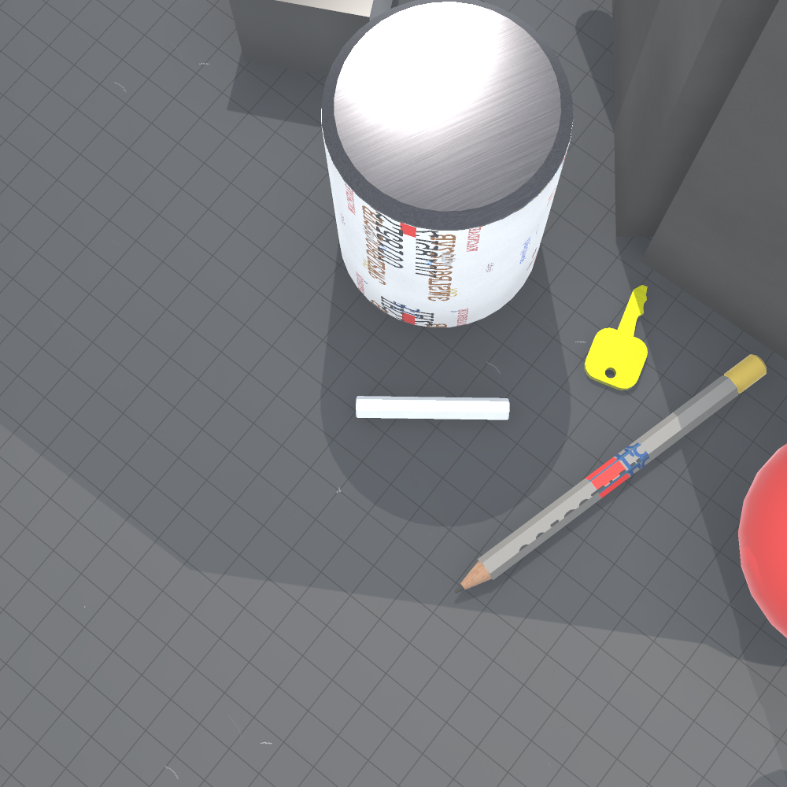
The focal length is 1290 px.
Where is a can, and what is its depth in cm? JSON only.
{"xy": [444, 157], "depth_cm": 37.1}
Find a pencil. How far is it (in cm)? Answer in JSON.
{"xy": [615, 471], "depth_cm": 45.3}
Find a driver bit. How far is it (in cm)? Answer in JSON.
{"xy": [432, 408], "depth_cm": 46.0}
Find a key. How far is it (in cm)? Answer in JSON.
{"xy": [619, 348], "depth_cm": 46.8}
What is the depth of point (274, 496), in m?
0.461
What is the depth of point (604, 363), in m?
0.467
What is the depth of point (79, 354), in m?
0.473
